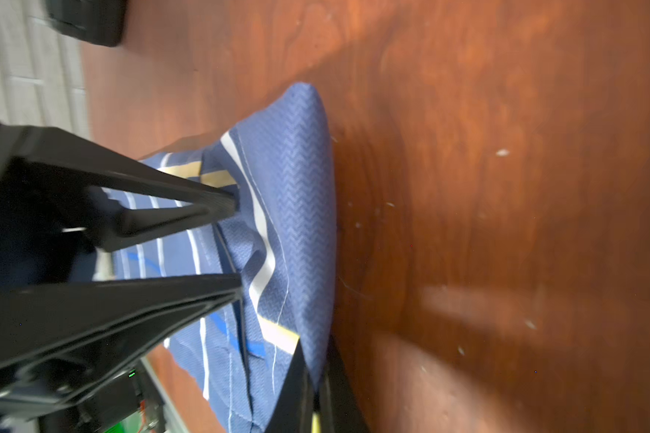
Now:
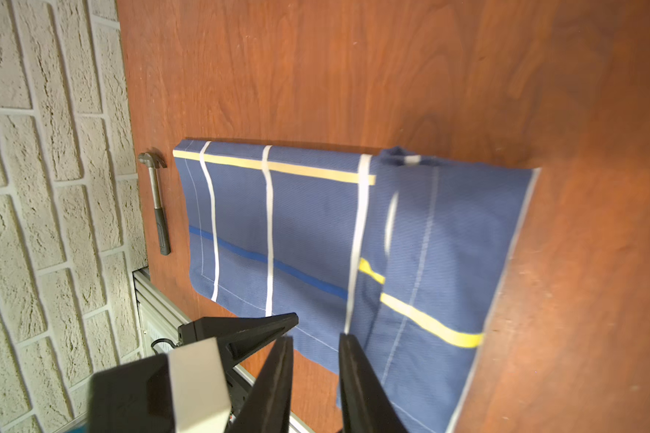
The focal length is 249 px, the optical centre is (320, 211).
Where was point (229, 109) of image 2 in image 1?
[120, 136]
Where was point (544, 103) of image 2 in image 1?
[219, 84]
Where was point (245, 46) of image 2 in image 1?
[119, 86]
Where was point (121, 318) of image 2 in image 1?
hidden
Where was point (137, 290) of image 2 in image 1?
hidden
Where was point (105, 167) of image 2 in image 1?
hidden
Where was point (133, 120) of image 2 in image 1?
hidden
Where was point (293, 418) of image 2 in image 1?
[179, 421]
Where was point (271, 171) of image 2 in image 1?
hidden
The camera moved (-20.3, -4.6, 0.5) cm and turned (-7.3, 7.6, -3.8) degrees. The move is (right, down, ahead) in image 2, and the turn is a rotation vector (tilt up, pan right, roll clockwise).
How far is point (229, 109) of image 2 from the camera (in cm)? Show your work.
Match in image 1: (120, 136)
Lens distortion: small, but non-square pixels can throw off triangulation
Estimated depth ≈ 27.6 cm
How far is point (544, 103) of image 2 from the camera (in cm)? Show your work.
Match in image 1: (219, 84)
Lens distortion: small, but non-square pixels can throw off triangulation
Estimated depth ≈ 13.6 cm
